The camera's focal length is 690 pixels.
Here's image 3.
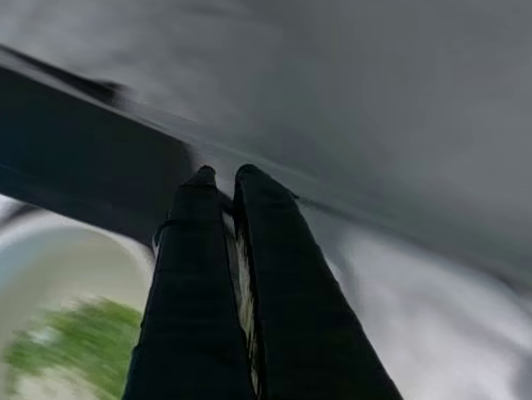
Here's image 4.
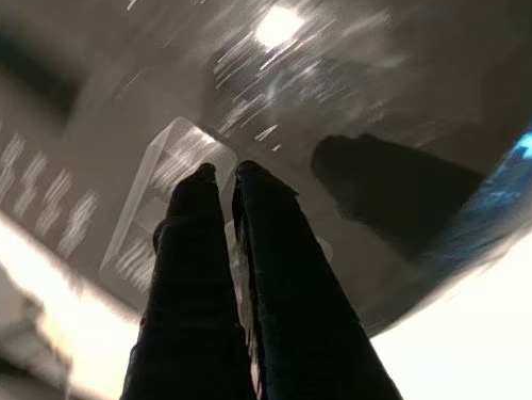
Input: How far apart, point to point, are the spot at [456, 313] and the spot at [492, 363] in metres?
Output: Roughly 0.027 meters.
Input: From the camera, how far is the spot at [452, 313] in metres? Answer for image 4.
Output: Around 0.318 meters.
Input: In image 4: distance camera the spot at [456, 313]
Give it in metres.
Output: It's about 0.317 meters away.
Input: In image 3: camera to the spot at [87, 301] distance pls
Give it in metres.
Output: Its depth is about 0.510 meters.
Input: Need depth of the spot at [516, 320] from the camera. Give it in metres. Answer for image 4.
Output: It's 0.308 meters away.
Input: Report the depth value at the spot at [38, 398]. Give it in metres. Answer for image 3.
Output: Around 0.496 meters.
